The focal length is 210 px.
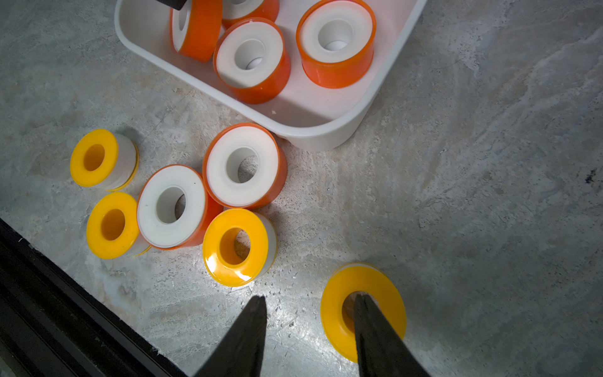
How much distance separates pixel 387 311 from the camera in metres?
0.142

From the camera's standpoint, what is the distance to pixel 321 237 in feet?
0.598

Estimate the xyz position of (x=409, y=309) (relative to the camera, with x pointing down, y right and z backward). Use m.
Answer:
(0.087, 0.079, -0.161)

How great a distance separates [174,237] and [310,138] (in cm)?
14.0

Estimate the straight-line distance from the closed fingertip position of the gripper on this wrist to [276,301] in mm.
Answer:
97

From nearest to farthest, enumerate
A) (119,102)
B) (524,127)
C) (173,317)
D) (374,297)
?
(374,297) < (524,127) < (173,317) < (119,102)

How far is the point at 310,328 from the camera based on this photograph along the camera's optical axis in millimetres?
171

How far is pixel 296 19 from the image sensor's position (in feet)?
0.734

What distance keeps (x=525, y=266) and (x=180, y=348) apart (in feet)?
0.930

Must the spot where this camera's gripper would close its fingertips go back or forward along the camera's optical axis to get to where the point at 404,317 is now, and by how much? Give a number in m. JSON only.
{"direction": "forward", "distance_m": 0.045}

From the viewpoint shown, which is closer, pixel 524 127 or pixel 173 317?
pixel 524 127

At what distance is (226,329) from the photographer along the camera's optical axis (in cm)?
18.3

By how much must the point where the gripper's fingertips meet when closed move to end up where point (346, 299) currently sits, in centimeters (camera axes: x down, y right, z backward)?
(2.8, 3.0, -6.4)

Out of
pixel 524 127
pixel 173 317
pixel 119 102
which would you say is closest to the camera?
pixel 524 127

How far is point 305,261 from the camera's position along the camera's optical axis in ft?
0.594

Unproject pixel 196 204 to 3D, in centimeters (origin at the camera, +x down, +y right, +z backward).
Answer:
(1.4, -9.3, -18.2)

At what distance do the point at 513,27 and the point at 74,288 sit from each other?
49.2 cm

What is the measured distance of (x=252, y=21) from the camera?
0.203 m

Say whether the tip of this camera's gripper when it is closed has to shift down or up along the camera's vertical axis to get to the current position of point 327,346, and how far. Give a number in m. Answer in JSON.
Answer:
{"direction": "down", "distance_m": 0.067}

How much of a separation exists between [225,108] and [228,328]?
0.197 m

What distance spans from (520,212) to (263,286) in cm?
21.0

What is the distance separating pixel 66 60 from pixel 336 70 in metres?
0.364

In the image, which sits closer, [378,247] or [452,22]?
[378,247]

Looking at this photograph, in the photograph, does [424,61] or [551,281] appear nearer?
[551,281]

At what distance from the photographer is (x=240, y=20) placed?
210mm

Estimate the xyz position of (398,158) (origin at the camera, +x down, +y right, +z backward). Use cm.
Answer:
(-2.2, 8.0, -18.2)

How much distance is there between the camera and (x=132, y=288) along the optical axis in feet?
0.675
